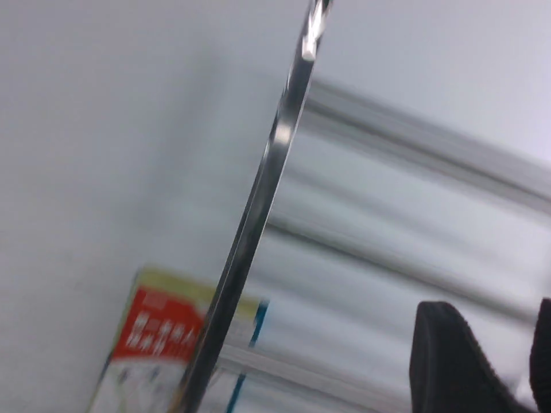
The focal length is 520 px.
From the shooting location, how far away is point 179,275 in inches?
18.56

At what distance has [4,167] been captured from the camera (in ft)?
1.501

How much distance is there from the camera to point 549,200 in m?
0.497

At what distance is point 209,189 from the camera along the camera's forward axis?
0.474 meters

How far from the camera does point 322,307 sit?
0.490 meters

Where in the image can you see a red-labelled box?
[156,338]

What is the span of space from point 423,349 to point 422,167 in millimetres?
409

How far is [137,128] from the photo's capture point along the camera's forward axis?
0.469 metres

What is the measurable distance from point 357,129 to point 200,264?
192 millimetres

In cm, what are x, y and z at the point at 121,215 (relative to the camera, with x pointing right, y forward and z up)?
(-13.7, 46.8, -0.8)

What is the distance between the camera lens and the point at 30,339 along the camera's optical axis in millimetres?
465

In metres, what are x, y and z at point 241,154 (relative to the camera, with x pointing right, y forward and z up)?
(-0.031, 0.476, 0.048)

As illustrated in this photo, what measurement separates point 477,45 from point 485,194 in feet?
0.467

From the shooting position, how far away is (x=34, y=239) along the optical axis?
462 mm

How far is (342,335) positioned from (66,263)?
0.259 m
